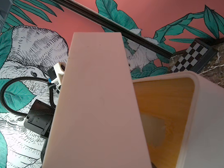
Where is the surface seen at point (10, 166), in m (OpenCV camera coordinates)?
(-0.512, 0.384, 0.635)

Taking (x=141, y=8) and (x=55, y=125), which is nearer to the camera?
(x=55, y=125)

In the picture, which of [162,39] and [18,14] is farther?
[162,39]

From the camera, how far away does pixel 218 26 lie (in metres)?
0.620

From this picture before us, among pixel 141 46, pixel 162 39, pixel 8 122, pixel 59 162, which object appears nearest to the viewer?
pixel 59 162

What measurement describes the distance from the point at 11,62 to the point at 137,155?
0.766m

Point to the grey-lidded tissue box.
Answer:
(97, 121)

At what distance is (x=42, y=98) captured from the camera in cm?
69.0

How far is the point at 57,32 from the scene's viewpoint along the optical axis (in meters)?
0.723

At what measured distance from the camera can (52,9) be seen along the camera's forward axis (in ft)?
2.348

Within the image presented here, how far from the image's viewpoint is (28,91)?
26.10 inches

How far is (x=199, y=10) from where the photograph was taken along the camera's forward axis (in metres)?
0.575

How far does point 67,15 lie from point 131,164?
0.817 m

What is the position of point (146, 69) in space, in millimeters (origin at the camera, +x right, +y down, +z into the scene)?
(213, -85, 923)

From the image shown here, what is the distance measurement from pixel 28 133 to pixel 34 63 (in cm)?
33.2

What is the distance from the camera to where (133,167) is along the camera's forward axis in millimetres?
69

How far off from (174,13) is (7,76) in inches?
31.74

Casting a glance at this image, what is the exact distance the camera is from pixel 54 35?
28.17 inches
